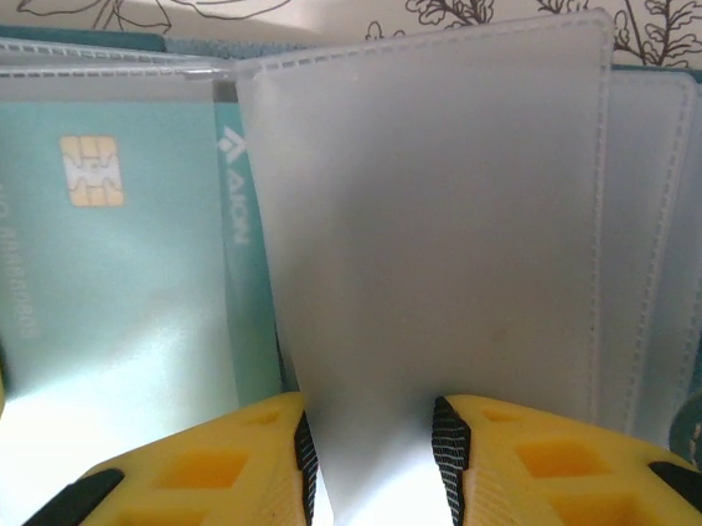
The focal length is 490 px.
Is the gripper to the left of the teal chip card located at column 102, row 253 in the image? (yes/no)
no
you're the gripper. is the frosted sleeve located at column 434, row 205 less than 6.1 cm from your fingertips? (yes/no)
yes
